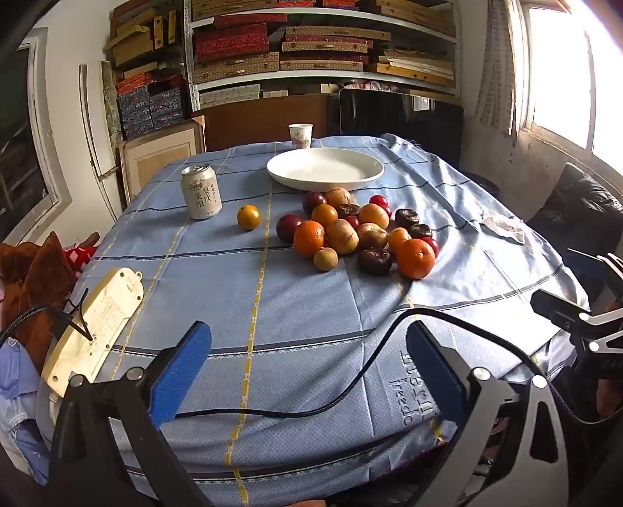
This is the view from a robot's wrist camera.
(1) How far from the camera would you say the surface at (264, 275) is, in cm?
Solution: 28.4
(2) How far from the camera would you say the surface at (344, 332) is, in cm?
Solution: 20.3
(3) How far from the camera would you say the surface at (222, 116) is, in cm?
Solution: 124.6
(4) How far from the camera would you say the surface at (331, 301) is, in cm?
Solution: 24.1
